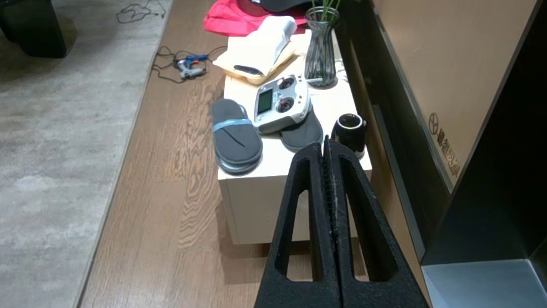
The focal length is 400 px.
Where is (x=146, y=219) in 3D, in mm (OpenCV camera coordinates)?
(-436, 221, 1370)

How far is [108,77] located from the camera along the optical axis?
6.496 feet

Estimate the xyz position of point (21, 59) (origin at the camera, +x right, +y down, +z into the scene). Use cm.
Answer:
(-130.6, -49.0, 211.6)

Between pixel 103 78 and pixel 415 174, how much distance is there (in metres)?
1.638

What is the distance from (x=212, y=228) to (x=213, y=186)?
18.7 centimetres

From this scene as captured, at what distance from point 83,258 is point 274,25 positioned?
38.21 inches

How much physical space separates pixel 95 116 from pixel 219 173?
1.049m

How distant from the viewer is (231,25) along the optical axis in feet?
4.695

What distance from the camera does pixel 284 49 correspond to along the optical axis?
129.9 cm

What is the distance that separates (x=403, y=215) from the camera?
922 millimetres

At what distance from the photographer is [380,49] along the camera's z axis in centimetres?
107.8

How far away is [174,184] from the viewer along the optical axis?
4.842ft

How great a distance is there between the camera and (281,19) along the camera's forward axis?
1.348 metres

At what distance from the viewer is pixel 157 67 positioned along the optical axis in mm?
2022

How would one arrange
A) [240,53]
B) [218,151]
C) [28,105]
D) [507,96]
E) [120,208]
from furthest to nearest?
1. [28,105]
2. [120,208]
3. [240,53]
4. [218,151]
5. [507,96]

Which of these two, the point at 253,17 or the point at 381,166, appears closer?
the point at 381,166

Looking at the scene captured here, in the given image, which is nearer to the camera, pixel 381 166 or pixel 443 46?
pixel 443 46

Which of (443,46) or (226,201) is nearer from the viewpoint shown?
(443,46)

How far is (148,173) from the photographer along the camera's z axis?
59.69 inches

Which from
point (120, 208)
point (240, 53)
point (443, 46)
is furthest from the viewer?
point (120, 208)

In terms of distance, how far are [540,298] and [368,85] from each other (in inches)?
28.23

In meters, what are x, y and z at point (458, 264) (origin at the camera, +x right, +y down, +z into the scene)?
(0.412, 0.248, 0.865)

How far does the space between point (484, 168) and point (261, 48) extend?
79.1 cm
